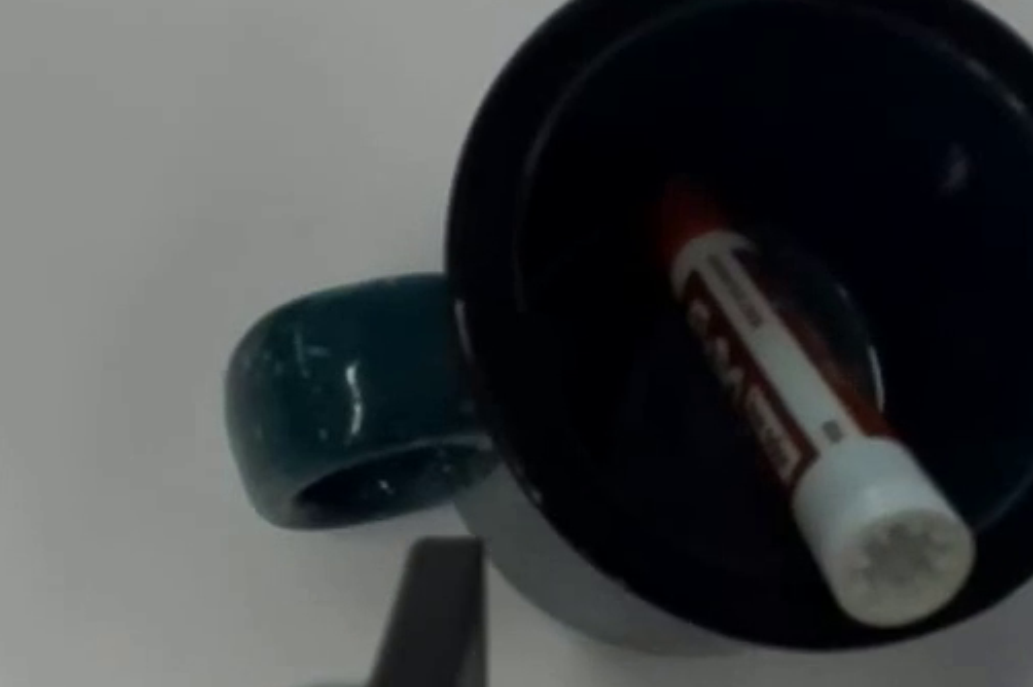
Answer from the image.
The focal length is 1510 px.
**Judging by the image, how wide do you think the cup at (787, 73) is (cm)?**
12.6

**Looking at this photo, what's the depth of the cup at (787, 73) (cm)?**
23.4

